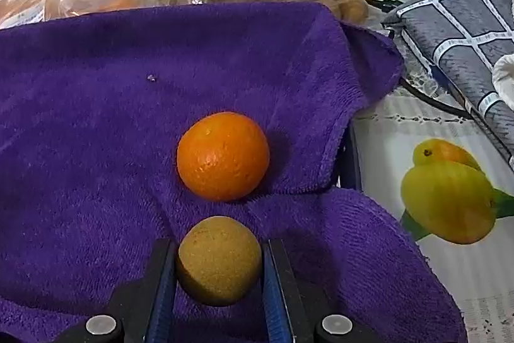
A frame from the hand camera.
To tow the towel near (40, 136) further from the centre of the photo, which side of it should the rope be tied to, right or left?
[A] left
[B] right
A
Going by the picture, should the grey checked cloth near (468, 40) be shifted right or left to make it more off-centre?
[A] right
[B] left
A
